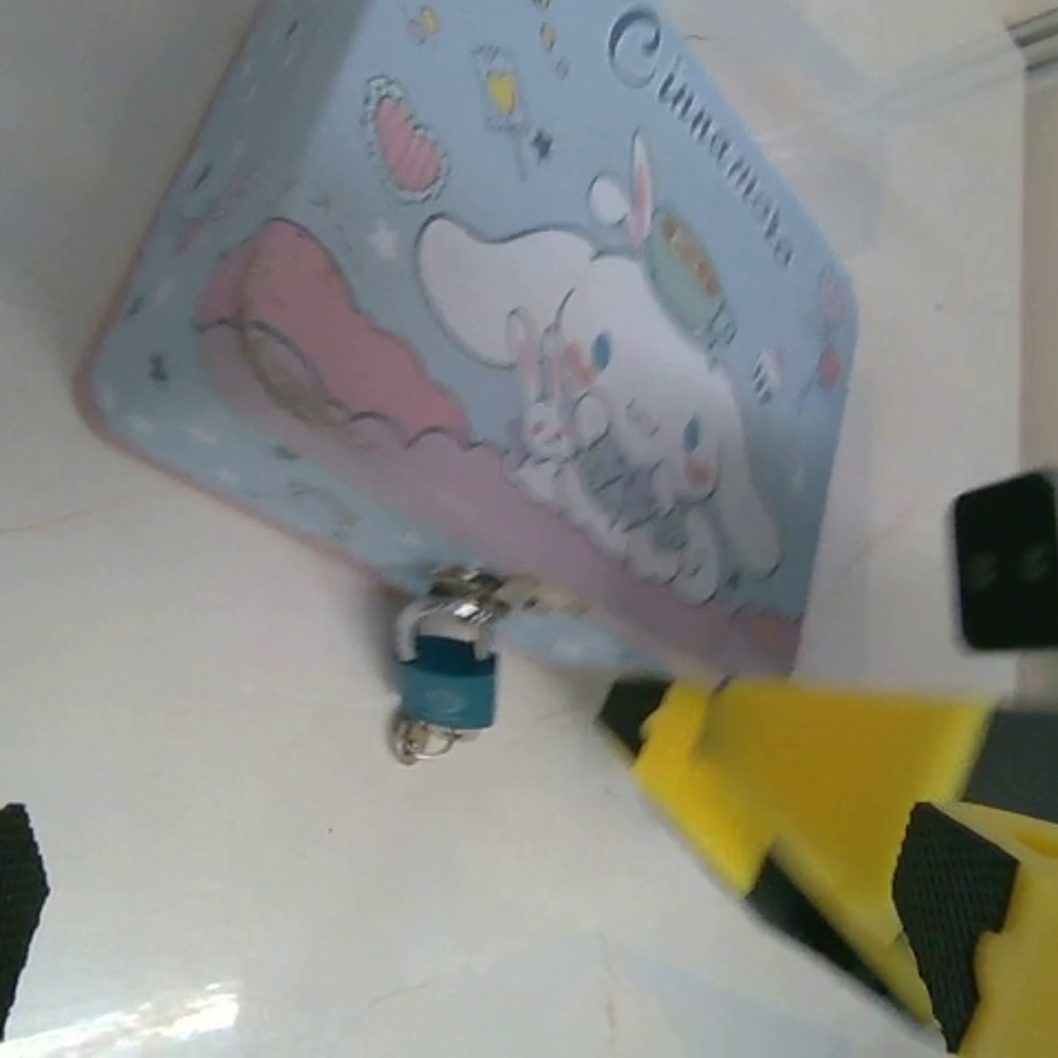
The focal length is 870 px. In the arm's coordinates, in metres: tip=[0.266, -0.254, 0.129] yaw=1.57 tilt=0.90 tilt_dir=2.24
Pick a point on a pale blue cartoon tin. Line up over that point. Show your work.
Pale blue cartoon tin: at (514, 353)
Going straight down, the gripper lands at: (74, 730)
Gap right in the picture ≈ 0.049 m
Gap up in the picture ≈ 0.070 m
Picture right, in the arm's axes = (cos(yaw), sin(yaw)) = (cos(1.57), sin(1.57)) = (0.001, 1.000)
Picture up, in the arm's axes = (-sin(yaw), cos(yaw)) = (-1.000, 0.001)
Move = gap right × picture right + gap up × picture up = 0.049 × (0.001, 1.000) + 0.070 × (-1.000, 0.001) = (-0.070, 0.049) m
Target = tip + move = (0.266, -0.254) + (-0.070, 0.049) = (0.196, -0.205) m
Distance to move = √((-0.070)² + 0.049²) = 0.085 m
Lined up to begin with (within 0.02 m)? 0.085 ≥ 0.02, so no
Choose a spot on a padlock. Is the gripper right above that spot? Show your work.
Padlock: at (452, 675)
Going straight down, the gripper lands at: (74, 730)
Gap right in the picture ≈ 0.078 m
Gap up in the picture ≈ 0.006 m
Picture right, in the arm's axes = (cos(yaw), sin(yaw)) = (cos(1.57), sin(1.57)) = (0.001, 1.000)
Picture up, in the arm's axes = (-sin(yaw), cos(yaw)) = (-1.000, 0.001)
Move = gap right × picture right + gap up × picture up = 0.078 × (0.001, 1.000) + 0.006 × (-1.000, 0.001) = (-0.006, 0.078) m
Target = tip + move = (0.266, -0.254) + (-0.006, 0.078) = (0.260, -0.176) m
Distance to move = √((-0.006)² + 0.078²) = 0.078 m
Lined up (within 0.02 m)? 0.078 ≥ 0.02, so no
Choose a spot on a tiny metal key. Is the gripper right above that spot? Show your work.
Tiny metal key: at (424, 741)
Going straight down, the gripper lands at: (74, 730)
Gap right in the picture ≈ 0.090 m
Gap up in the picture ≈ -0.014 m
Picture right, in the arm's axes = (cos(yaw), sin(yaw)) = (cos(1.57), sin(1.57)) = (0.001, 1.000)
Picture up, in the arm's axes = (-sin(yaw), cos(yaw)) = (-1.000, 0.001)
Move = gap right × picture right + gap up × picture up = 0.090 × (0.001, 1.000) + (-0.014) × (-1.000, 0.001) = (0.014, 0.090) m
Target = tip + move = (0.266, -0.254) + (0.014, 0.090) = (0.280, -0.164) m
Distance to move = √(0.014² + 0.090²) = 0.091 m
Lined up (within 0.02 m)? 0.091 ≥ 0.02, so no
